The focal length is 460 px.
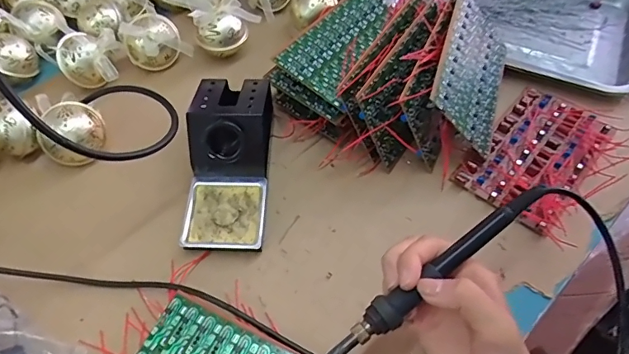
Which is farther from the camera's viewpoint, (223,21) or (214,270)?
(223,21)

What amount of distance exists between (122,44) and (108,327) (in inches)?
12.19

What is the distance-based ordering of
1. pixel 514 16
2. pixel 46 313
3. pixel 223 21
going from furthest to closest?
pixel 514 16, pixel 223 21, pixel 46 313

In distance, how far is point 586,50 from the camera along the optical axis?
55.2 centimetres

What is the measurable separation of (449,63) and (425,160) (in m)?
0.09

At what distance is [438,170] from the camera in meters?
0.45

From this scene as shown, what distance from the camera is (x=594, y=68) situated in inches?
21.24

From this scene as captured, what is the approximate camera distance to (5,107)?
1.384 feet

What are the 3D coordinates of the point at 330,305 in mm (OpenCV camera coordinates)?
(13, 104, 376)

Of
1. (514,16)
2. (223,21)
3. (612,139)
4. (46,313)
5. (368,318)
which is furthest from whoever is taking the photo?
(514,16)

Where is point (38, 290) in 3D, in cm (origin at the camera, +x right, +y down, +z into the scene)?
(-22.6, 9.3, 36.6)

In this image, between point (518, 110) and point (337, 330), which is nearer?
point (337, 330)

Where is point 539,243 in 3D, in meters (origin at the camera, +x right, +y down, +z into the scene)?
(0.194, 0.057, 0.409)

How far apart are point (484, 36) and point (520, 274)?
0.24 m

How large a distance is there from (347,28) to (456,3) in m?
0.11

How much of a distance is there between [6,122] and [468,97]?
441mm

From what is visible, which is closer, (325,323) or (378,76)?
(325,323)

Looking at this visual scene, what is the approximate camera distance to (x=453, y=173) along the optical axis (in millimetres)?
443

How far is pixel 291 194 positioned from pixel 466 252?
6.97 inches

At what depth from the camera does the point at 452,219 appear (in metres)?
0.43

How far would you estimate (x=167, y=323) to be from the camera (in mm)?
352

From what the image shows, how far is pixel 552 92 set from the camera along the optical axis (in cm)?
49.4

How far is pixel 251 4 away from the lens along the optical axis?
571 mm
